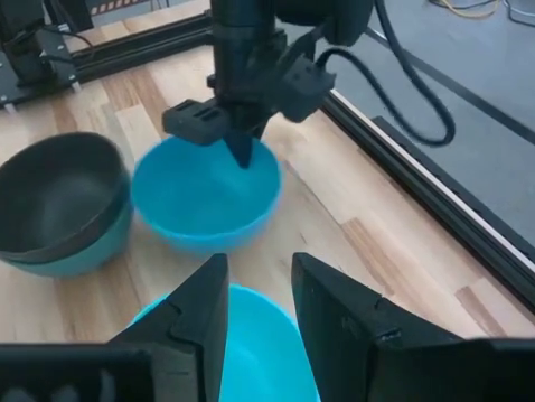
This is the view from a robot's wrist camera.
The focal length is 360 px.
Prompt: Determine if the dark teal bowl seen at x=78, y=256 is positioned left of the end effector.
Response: Yes

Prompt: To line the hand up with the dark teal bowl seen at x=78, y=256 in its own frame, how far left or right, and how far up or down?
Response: 14.2 cm left, 10.4 cm down

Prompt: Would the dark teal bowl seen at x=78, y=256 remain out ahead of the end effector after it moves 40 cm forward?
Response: No

